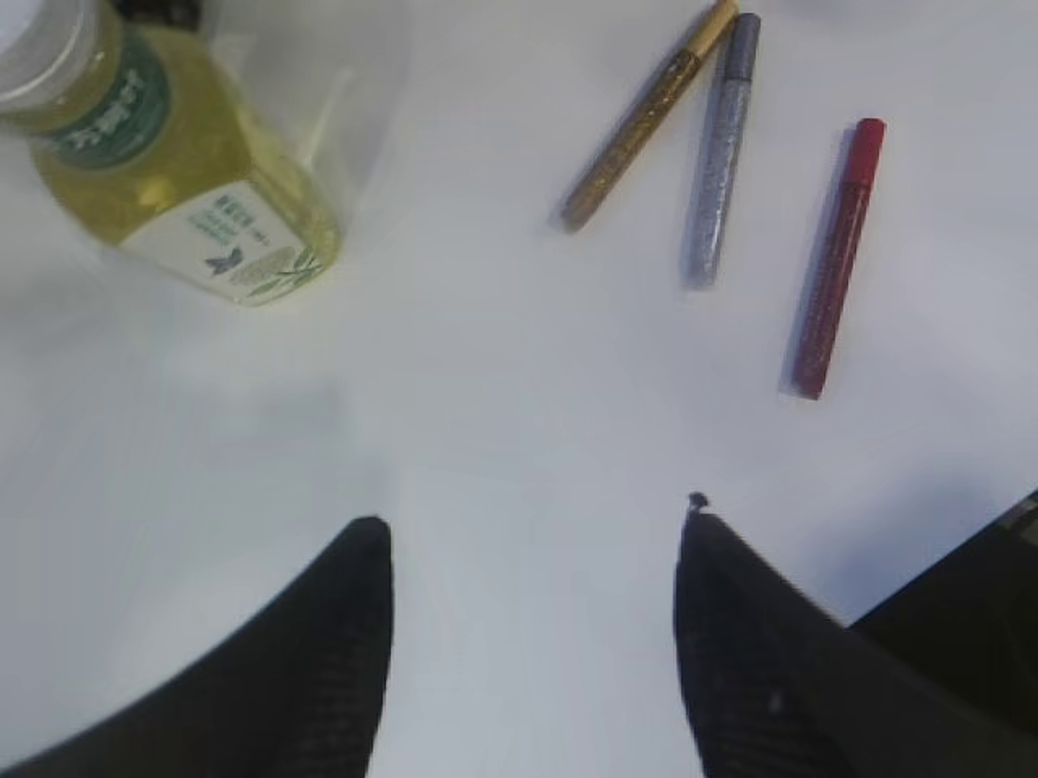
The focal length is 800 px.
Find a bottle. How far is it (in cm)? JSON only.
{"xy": [150, 149], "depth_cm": 22.5}
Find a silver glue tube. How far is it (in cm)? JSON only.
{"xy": [733, 101], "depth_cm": 36.9}
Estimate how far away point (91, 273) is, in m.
0.38
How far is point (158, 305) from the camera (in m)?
0.37
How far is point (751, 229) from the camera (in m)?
0.37
